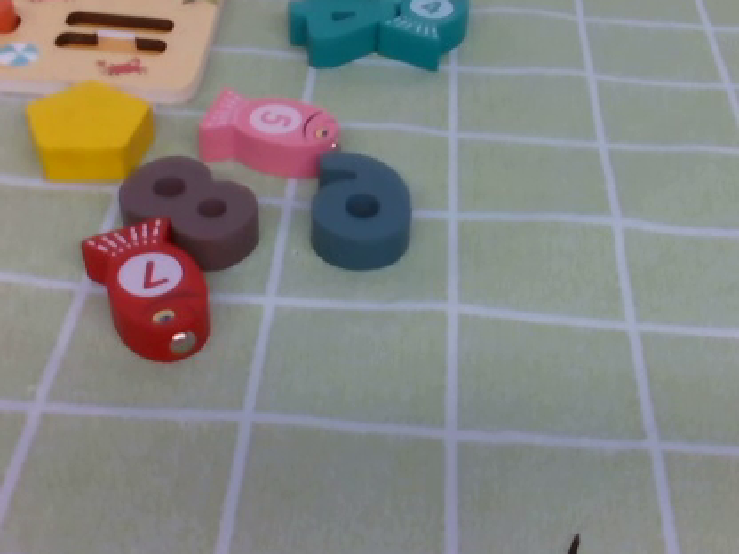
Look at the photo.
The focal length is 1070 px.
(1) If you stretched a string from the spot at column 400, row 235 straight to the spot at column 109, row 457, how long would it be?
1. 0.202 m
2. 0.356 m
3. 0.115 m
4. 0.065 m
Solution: 3. 0.115 m
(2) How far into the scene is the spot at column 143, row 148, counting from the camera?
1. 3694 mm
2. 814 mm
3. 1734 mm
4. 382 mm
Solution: 4. 382 mm
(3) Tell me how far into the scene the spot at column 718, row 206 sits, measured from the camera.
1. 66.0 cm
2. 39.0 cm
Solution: 2. 39.0 cm
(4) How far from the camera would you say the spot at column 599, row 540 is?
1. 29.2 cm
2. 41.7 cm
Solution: 1. 29.2 cm
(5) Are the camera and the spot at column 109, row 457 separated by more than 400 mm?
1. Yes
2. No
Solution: 2. No
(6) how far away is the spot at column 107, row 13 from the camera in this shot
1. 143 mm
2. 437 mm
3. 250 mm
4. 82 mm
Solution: 2. 437 mm
